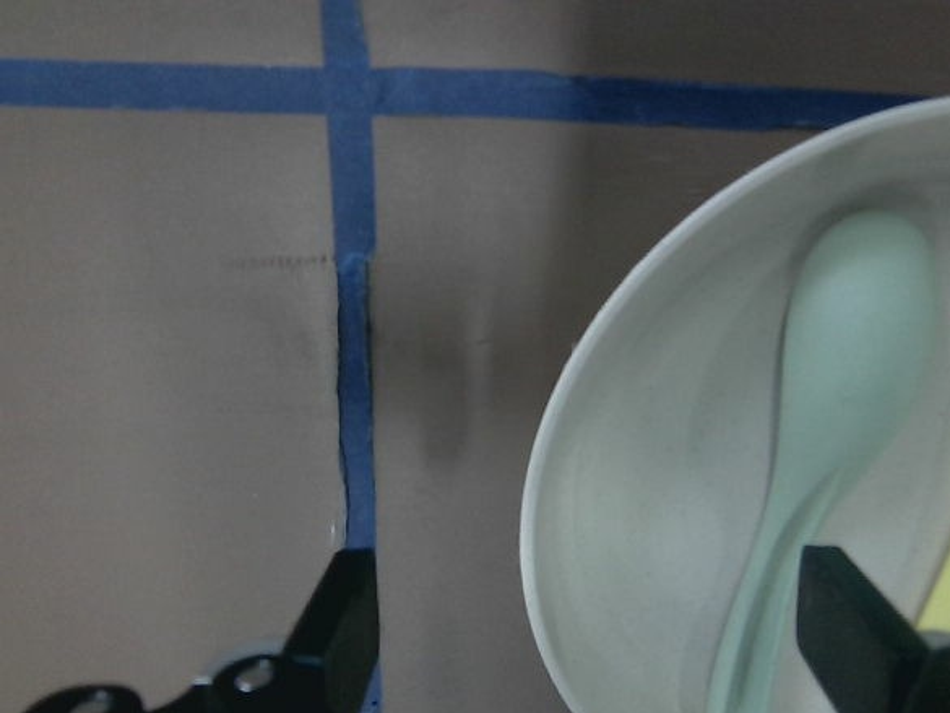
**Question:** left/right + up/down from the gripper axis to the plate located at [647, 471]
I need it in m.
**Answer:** 0.018 m to the right / 0.006 m up.

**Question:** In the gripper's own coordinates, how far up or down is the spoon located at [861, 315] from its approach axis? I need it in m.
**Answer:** 0.050 m up.

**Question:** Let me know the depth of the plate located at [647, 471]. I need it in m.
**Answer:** 0.204 m.

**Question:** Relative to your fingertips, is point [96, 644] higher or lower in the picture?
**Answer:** Lower.

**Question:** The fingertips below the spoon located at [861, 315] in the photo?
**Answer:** Yes.

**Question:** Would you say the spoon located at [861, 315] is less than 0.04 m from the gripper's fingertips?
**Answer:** No.

